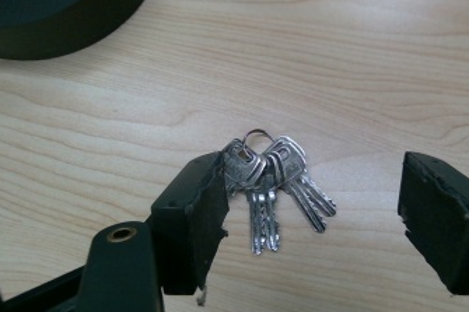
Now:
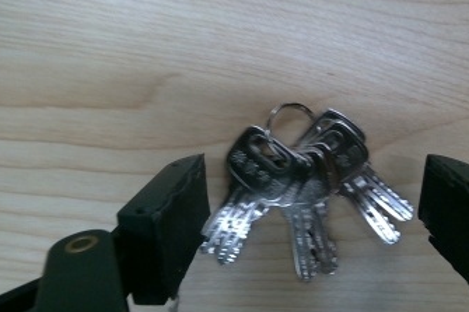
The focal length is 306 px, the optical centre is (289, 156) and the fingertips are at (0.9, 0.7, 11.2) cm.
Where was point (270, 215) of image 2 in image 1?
[237, 201]
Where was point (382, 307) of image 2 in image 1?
[314, 288]
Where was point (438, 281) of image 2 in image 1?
[358, 271]
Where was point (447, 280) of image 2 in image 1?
[365, 272]
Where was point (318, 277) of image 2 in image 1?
[265, 254]
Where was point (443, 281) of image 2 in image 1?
[362, 272]
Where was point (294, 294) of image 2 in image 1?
[246, 266]
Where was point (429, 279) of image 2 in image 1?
[351, 268]
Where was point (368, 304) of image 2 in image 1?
[303, 284]
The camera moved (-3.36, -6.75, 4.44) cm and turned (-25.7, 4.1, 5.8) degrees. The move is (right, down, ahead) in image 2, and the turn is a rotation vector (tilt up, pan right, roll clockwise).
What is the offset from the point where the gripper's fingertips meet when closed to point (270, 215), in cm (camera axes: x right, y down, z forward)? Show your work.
Same point in image 1: (237, 201)
Lens distortion: small
Without the rotation = (237, 201) rotated by (25.7, -4.1, -5.8) degrees = (210, 67)
Parallax in y = 67 - 215 = -148 px
Pixels from centre = 67 - 156 = -89 px
Depth = (focal length × move down - pixels from centre × move ahead) / parallax = (306 × (-6.75) - (-89) × 4.44) / (-148) = (-2065.5 - (-395.16)) / (-148) = -1670.34 / (-148) = 11.3 cm
Right of the camera = (x - centre x) × depth / focal length = (270 - 289) × 11.3 / 306 = -0.7 cm
Down from the camera = (y - centre y) × depth / focal length = (215 - 156) × 11.3 / 306 = 2.2 cm
From the fingertips = (right, down, depth) - fingertips = (-0.7, 2.2, 11.3) - (0.9, 0.7, 11.2) = (-1.6, 1.5, 0.1) cm
Between the fingers? maybe
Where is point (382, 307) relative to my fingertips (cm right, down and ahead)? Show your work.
Same point in image 1: (314, 288)
Lens distortion: small
Without the rotation = (314, 288) rotated by (25.7, -4.1, -5.8) degrees = (296, 142)
Parallax in y = 142 - 307 = -165 px
Pixels from centre = 142 - 156 = -14 px
Depth = (focal length × move down - pixels from centre × move ahead) / parallax = (306 × (-6.75) - (-14) × 4.44) / (-165) = (-2065.5 - (-62.16)) / (-165) = -2003.34 / (-165) = 12.1 cm
Right of the camera = (x - centre x) × depth / focal length = (382 - 289) × 12.1 / 306 = 3.7 cm
Down from the camera = (y - centre y) × depth / focal length = (307 - 156) × 12.1 / 306 = 6.0 cm
From the fingertips = (right, down, depth) - fingertips = (3.7, 6.0, 12.1) - (0.9, 0.7, 11.2) = (2.8, 5.3, 0.9) cm
Between the fingers? no
